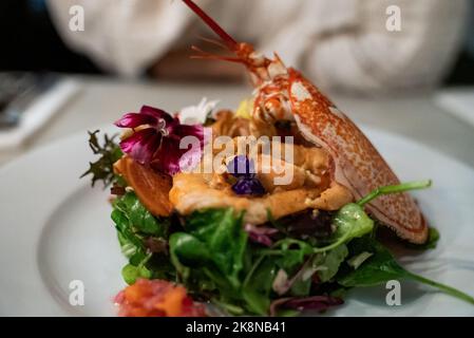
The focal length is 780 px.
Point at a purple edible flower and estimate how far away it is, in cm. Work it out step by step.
Location: (159, 139)
Endpoints: (115, 123), (200, 156)
Size in pixels = √((200 - 115)² + (156 - 123)²) = 91 px
Real size ≈ 4.0 cm
Distance = focal length × real size / size in pixels = 780 × 4.0 / 91 = 34.3 cm
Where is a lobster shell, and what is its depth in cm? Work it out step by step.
Location: (354, 157)
Endpoints: (290, 69), (423, 242)
Size in pixels = √((423 - 290)² + (242 - 69)²) = 218 px
Real size ≈ 9.6 cm
Distance = focal length × real size / size in pixels = 780 × 9.6 / 218 = 34.3 cm
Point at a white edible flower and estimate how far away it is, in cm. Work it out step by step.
Location: (197, 112)
Endpoints: (181, 120), (217, 101)
Size in pixels = √((217 - 181)² + (120 - 101)²) = 41 px
Real size ≈ 2.0 cm
Distance = focal length × real size / size in pixels = 780 × 2.0 / 41 = 38.0 cm
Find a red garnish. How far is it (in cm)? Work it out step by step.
Location: (156, 300)
Endpoints: (115, 297), (203, 305)
Size in pixels = √((203 - 115)² + (305 - 297)²) = 88 px
Real size ≈ 3.5 cm
Distance = focal length × real size / size in pixels = 780 × 3.5 / 88 = 31.0 cm
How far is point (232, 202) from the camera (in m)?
0.310
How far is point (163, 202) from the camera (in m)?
0.332
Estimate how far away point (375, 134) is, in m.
0.452
